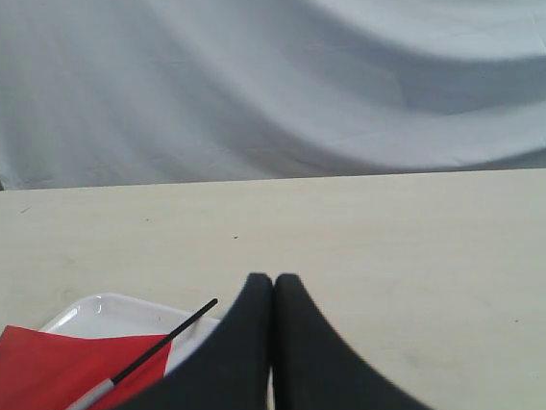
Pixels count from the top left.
pixel of the tray	<100, 313>
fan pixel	not in the image
